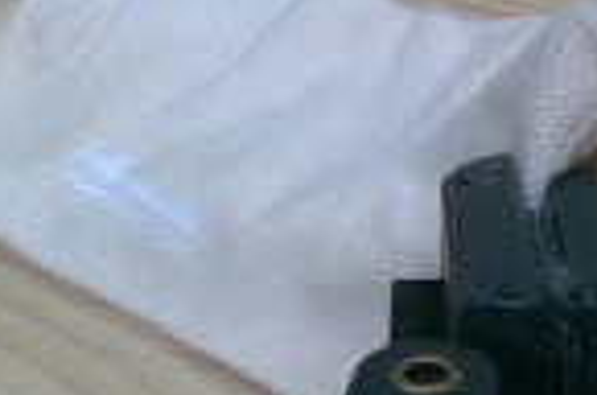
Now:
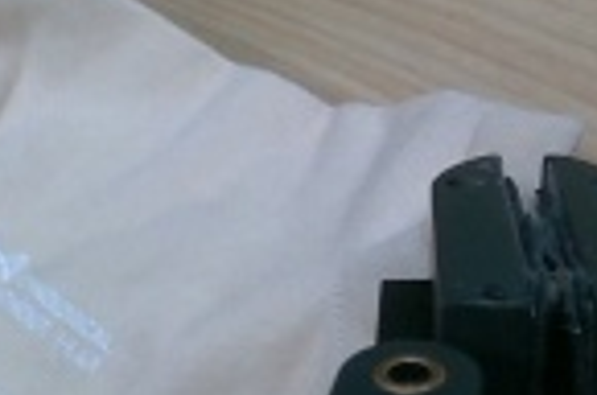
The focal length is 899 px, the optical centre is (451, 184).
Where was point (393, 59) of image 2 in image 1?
out of view
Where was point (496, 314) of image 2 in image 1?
on the gripper
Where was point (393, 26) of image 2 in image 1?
[17, 367]
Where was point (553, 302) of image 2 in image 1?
on the gripper
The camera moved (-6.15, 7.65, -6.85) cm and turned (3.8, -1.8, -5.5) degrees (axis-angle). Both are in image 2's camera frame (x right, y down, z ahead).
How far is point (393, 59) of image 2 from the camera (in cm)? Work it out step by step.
In image 1: out of view, so can't triangulate
Depth by eye ≈ 22.2 cm
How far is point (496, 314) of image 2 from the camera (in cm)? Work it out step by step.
In image 1: it moves with the camera, so can't triangulate
Depth by eye ≈ 7.8 cm
